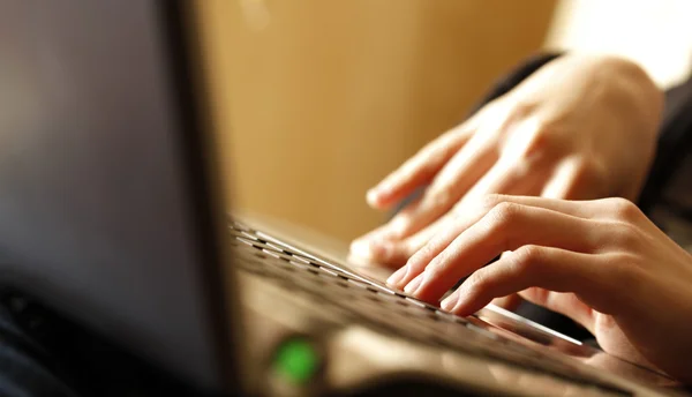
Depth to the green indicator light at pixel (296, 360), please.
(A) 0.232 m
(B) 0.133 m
(A) 0.232 m
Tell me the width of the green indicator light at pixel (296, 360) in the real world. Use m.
0.013 m
